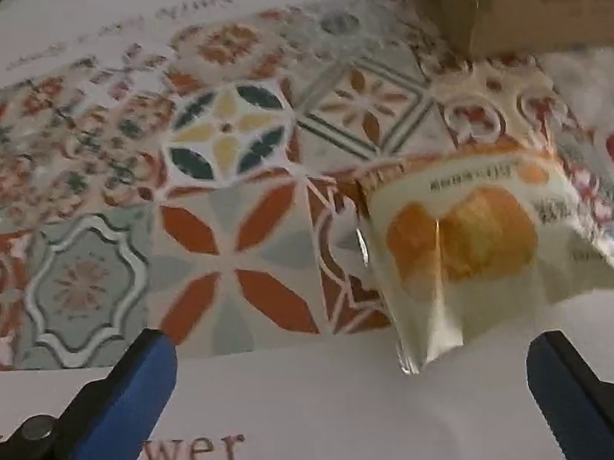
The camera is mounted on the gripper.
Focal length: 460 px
**Question:** The cream snack packet near 475,247 — how wide is it in reality in centimeters? Format: JSON
**Answer:** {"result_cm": 9.6}

**Question:** What's nearer the camera in this picture, the patterned table mat near 223,165 or the cream snack packet near 475,247? Format: JSON
**Answer:** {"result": "cream snack packet"}

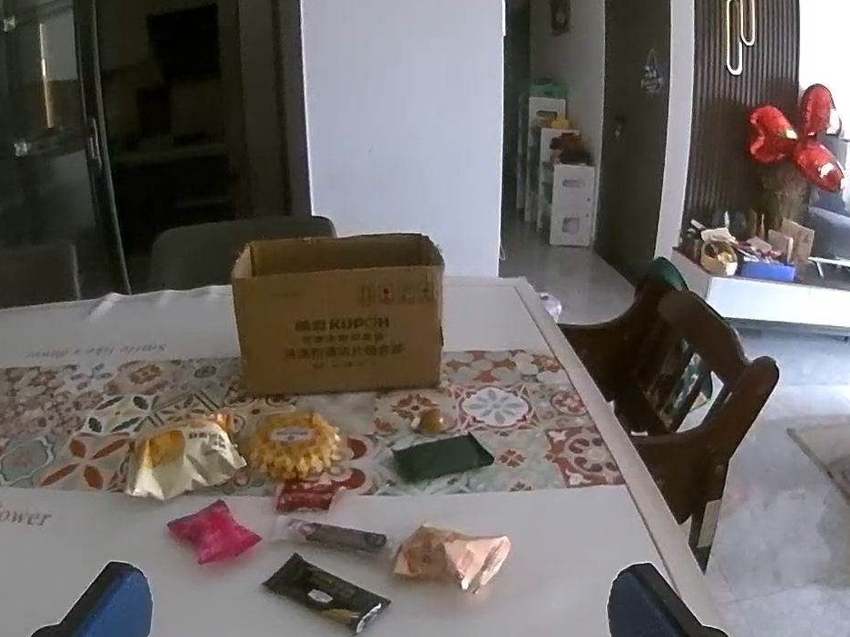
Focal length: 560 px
**Question:** The cardboard box near 337,313 — how wide is it in reality in centimeters? Format: JSON
**Answer:** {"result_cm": 22.8}

**Question:** What's nearer the camera in this picture, the cardboard box near 337,313 or the black wrapper near 327,593? Format: JSON
**Answer:** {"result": "black wrapper"}

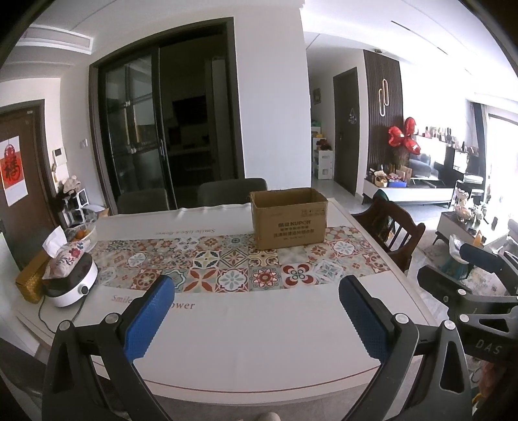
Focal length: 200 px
**Question:** The open KUPON cardboard box near 289,223 — how wide is it in reality in centimeters? Format: JSON
**Answer:** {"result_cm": 23.3}

**Question:** What's nearer the camera in this picture, the tiled runner near 227,261 or the table near 259,350? Format: JSON
**Answer:** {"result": "table"}

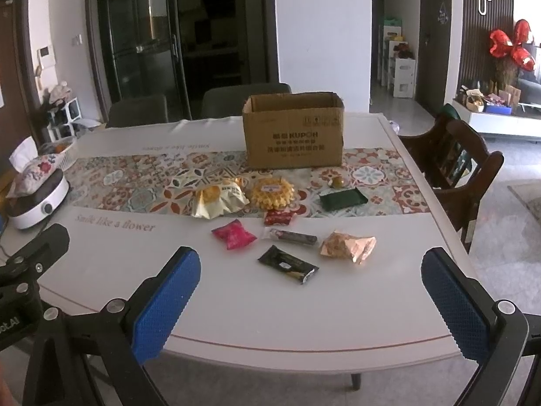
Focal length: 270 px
**Question:** The open cardboard box near 292,132 — how wide is it in reality in centimeters? Format: JSON
**Answer:** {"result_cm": 22.7}

**Question:** What's nearer the camera in this picture, the wooden chair near 460,169 or the open cardboard box near 292,132? Format: JSON
**Answer:** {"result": "open cardboard box"}

